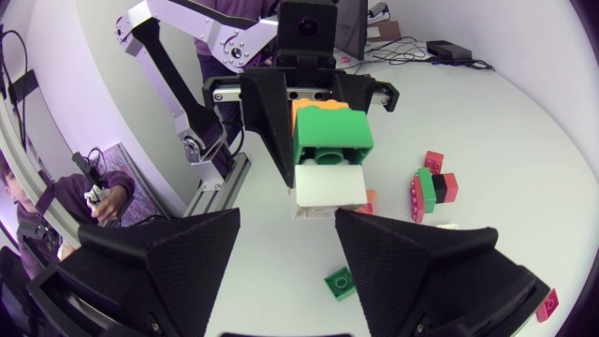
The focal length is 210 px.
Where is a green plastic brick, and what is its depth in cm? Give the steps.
Location: (331, 132)
Edges: (294, 135), (371, 135)
Span in pixels = 371 − 294 = 77 px
True span ≈ 3.2 cm
Distance from the camera = focal length × true span ÷ span in pixels = 210 × 3.2 ÷ 77 = 8.7 cm
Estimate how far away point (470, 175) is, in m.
0.264
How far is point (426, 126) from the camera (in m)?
0.399
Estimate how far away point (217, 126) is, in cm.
39.3
